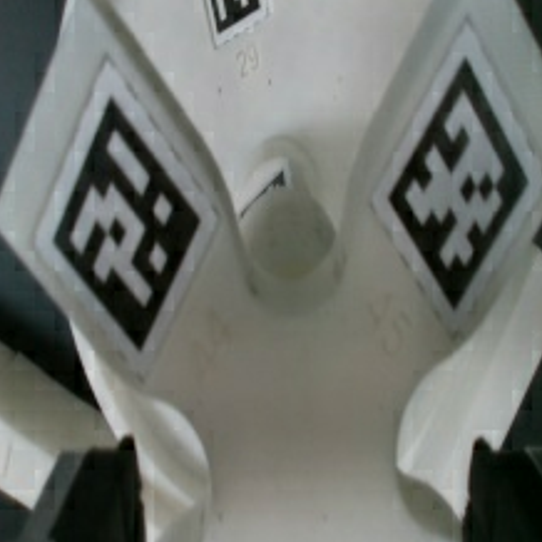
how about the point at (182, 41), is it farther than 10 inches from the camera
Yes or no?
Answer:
no
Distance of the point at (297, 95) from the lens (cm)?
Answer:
17.9 centimetres
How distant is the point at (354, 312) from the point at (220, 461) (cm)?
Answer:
3.4 centimetres
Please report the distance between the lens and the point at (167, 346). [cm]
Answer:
7.9 centimetres
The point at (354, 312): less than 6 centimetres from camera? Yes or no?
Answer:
no
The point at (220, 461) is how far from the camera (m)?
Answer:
0.085 metres
